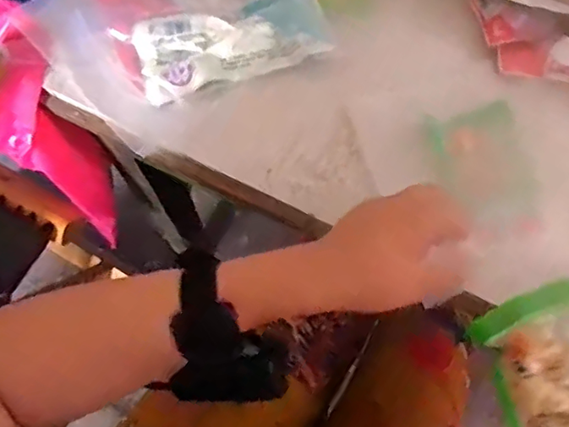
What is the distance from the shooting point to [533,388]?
31.4 cm

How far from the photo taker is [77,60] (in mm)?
477

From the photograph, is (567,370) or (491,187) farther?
(491,187)

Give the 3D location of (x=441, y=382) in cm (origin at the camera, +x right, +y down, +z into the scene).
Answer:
(14.5, 15.4, 48.2)

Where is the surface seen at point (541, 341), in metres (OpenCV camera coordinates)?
(0.157, 0.077, 0.314)

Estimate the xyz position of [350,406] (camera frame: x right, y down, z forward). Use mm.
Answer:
(65, 182, 513)

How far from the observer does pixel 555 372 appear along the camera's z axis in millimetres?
311

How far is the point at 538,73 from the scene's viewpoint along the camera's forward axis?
45.7 centimetres

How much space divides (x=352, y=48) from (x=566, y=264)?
25.4 centimetres

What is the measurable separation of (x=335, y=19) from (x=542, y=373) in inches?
13.36

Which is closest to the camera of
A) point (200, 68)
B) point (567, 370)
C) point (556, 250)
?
point (567, 370)

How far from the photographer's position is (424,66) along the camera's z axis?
0.464 m

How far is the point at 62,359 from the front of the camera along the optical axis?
31.4cm

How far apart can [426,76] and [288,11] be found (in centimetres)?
13.8

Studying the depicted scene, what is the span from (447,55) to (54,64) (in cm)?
33.9

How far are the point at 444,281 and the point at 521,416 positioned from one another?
9.4cm

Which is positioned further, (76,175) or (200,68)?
(76,175)

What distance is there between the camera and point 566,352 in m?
0.315

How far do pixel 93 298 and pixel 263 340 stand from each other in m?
0.104

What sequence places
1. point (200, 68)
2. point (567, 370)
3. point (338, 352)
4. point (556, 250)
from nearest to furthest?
1. point (567, 370)
2. point (556, 250)
3. point (200, 68)
4. point (338, 352)

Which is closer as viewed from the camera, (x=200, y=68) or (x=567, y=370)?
(x=567, y=370)

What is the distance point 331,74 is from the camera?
18.44 inches

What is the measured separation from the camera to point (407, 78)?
0.460 metres
